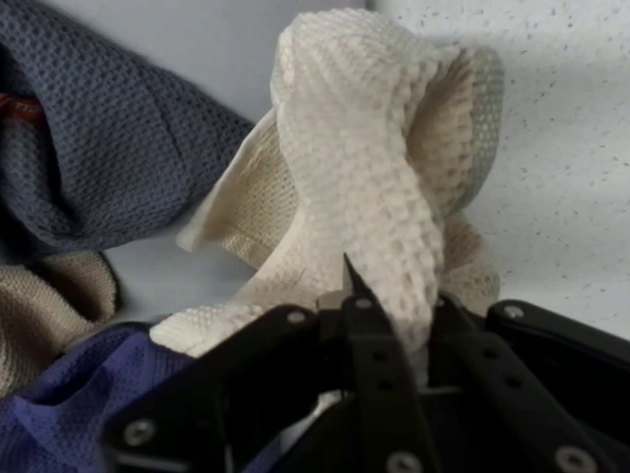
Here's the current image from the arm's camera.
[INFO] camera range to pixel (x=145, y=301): 34.3cm
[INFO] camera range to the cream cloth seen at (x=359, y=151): 14.0cm
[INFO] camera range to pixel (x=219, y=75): 26.6cm
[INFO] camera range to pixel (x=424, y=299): 12.8cm
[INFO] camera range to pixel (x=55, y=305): 30.5cm
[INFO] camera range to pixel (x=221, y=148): 27.0cm
